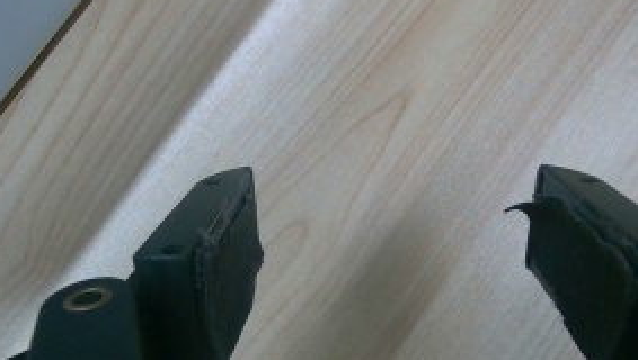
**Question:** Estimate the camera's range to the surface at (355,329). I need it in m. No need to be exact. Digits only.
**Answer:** 0.14

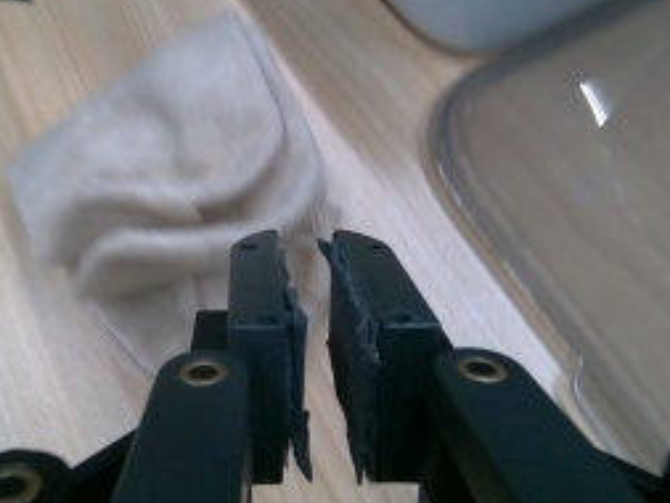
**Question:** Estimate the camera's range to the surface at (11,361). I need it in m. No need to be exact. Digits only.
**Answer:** 0.16

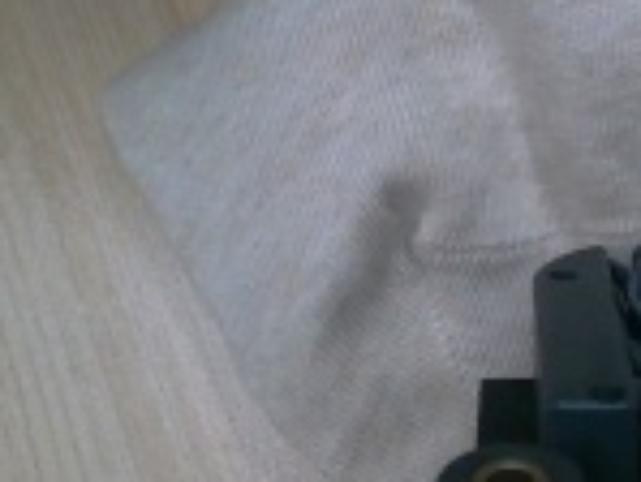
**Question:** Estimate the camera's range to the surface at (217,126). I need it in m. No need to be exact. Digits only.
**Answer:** 0.10

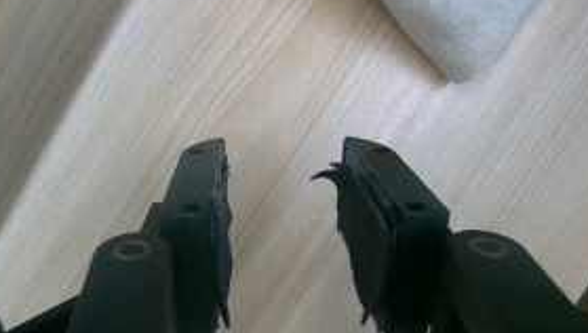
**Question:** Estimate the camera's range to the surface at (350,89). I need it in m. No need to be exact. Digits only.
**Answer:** 0.15

